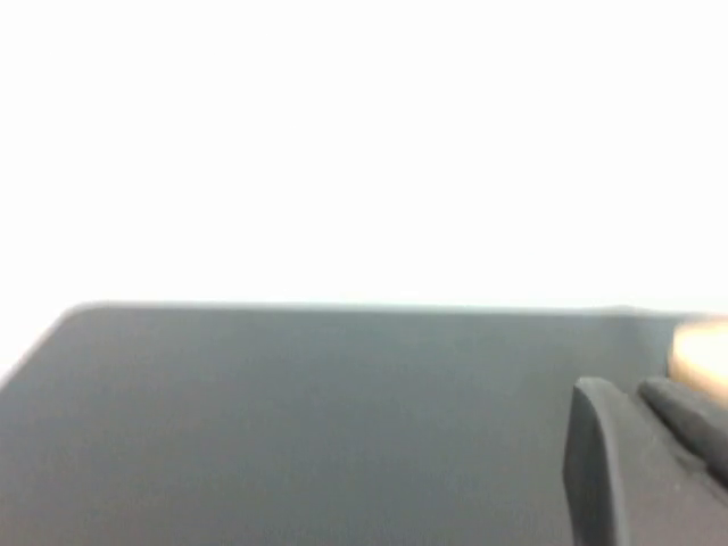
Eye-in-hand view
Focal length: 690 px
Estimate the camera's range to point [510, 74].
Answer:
23.7 inches
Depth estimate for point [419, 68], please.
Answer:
23.6 inches
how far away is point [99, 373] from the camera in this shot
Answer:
22.7 inches
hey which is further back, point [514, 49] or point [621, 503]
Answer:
Point [514, 49]
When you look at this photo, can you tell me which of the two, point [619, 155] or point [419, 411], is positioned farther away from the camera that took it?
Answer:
Point [619, 155]
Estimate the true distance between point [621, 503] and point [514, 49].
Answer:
22.6 inches
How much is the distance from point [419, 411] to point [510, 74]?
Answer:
11.9 inches
